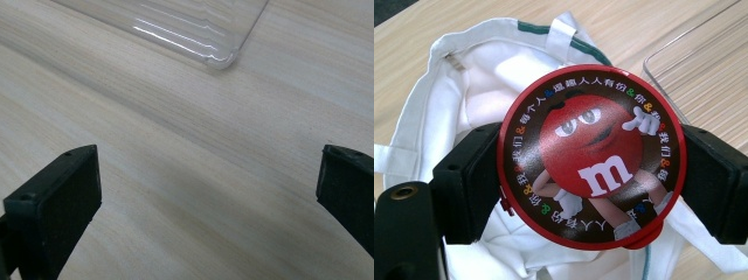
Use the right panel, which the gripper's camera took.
Input: Work out which of the bag located at column 469, row 92 and the round red candy tin located at column 591, row 158 is closer to the camera.
Output: The round red candy tin
Input: Is pixel column 592, row 182 less than 7 centimeters from the camera?
Output: Nope
Input: Ranking pixel column 484, row 23 and pixel column 395, row 22 by distance from the camera, which comes out farther?
Output: Pixel column 395, row 22
Input: From this vantage point, how far off is pixel column 649, row 209?
Output: About 8.2 centimeters
Input: From this vantage point, how far off is pixel column 595, row 110?
Output: About 8.8 centimeters
